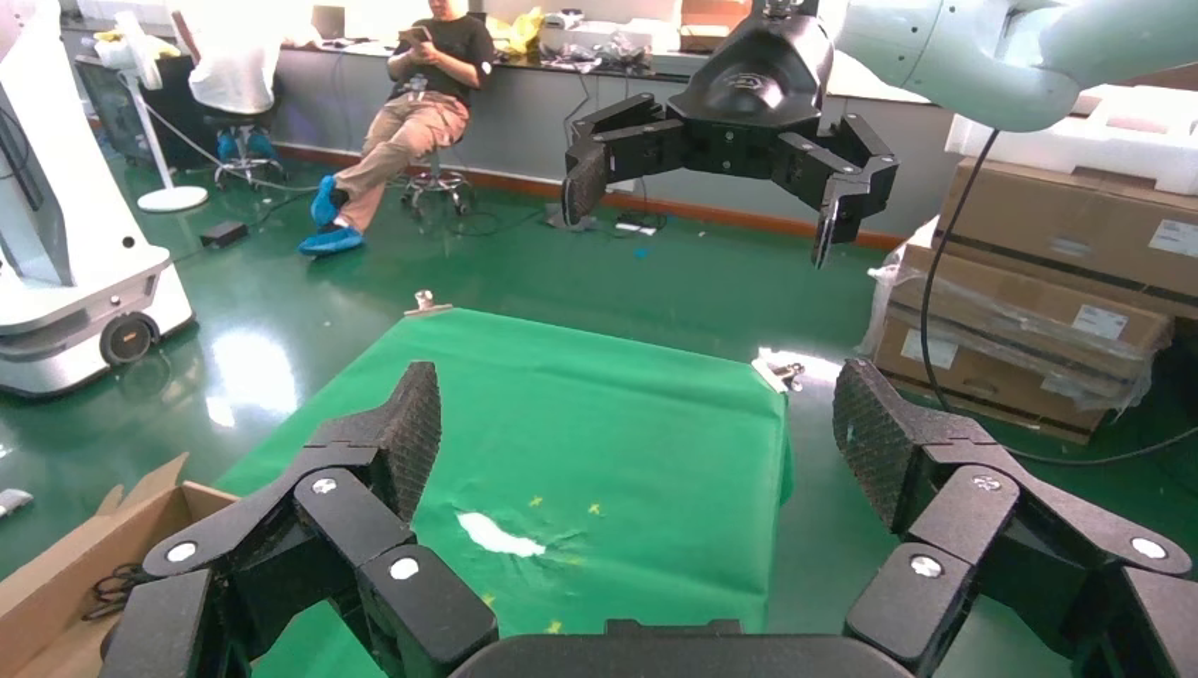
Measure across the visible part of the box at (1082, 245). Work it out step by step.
Actual size ≈ 28.2 cm
Edges: (1071, 285), (1102, 175)
Apparent size = √((1102 − 1071)² + (285 − 175)²) = 114 px
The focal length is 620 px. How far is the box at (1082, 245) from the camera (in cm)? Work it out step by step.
Distance from the camera = focal length × actual size ÷ apparent size = 620 × 28.2 ÷ 114 = 153.4 cm
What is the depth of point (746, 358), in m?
2.190
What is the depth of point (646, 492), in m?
0.675
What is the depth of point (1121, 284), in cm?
155.5
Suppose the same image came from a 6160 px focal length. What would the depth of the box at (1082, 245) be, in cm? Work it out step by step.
Distance from the camera = focal length × actual size ÷ apparent size = 6160 × 28.2 ÷ 114 = 1523.8 cm
